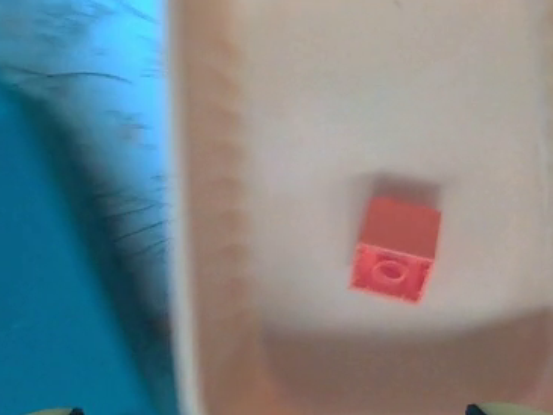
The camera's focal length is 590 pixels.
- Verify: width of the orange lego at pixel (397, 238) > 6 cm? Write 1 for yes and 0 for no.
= 0
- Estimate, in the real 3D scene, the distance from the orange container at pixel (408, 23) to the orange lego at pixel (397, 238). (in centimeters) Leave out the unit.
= 9.6
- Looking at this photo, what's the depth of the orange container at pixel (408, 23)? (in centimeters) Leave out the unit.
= 26.1
